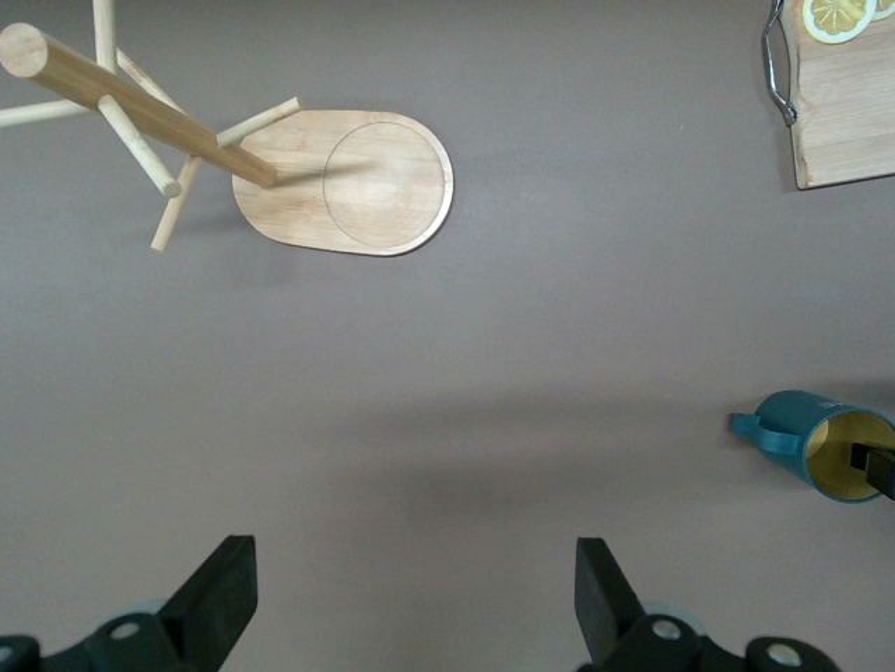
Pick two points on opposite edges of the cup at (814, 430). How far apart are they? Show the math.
Actual span ≈ 7.4 cm
Opposite edges: (799, 477), (825, 398)
Span in the image = sqrt((825 - 799)^2 + (477 - 398)^2) = 83 px
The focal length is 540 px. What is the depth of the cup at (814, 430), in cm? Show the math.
Distance = focal length * actual span / span in the image = 540 * 7.4 / 83 = 48.1 cm
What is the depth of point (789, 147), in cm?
50.4
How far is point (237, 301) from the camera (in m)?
0.554
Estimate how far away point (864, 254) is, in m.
0.510
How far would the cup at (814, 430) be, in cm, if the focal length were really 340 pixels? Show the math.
Distance = focal length * actual span / span in the image = 340 * 7.4 / 83 = 30.3 cm
